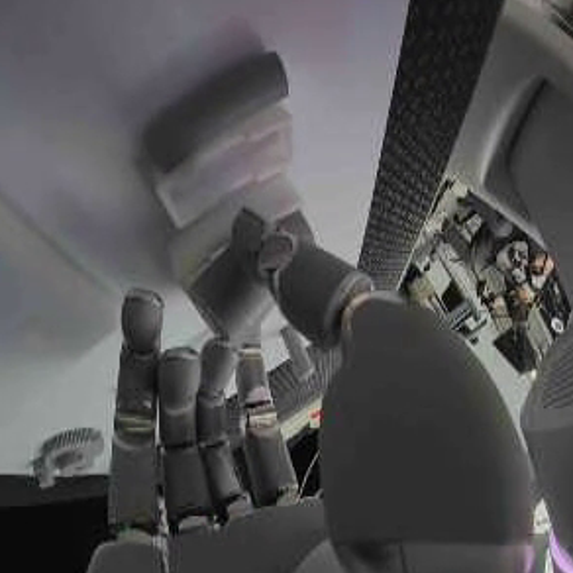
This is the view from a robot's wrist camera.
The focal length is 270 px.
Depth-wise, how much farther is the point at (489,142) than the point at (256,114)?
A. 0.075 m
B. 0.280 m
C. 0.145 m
C
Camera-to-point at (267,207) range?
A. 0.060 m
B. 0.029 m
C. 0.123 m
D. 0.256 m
C
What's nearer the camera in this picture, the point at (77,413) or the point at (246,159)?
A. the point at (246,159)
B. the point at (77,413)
A
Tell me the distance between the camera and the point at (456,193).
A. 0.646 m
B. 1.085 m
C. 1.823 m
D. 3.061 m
C
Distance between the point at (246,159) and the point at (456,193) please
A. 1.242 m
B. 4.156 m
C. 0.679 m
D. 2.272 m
D
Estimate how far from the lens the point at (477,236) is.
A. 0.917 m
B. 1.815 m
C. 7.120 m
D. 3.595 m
B
